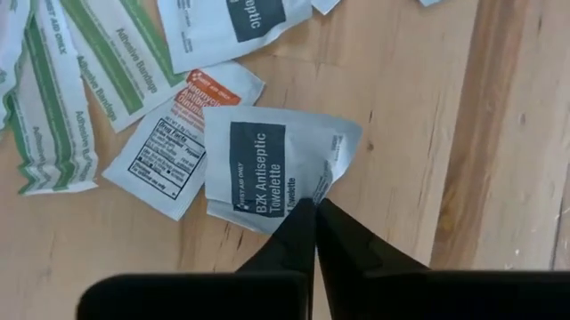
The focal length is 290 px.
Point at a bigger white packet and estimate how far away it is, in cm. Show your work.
Location: (131, 79)
Edge pixels: (82, 70), (156, 29)
Span in the image = √((156 - 82)² + (70 - 29)²) = 85 px
Physical span ≈ 3.0 cm
Depth = focal length × physical span / span in the image = 290 × 3.0 / 85 = 10.2 cm
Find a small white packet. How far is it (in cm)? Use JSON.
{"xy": [216, 29], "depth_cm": 9.6}
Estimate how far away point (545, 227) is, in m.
0.103
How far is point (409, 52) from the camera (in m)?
0.097
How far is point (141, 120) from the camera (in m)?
0.100
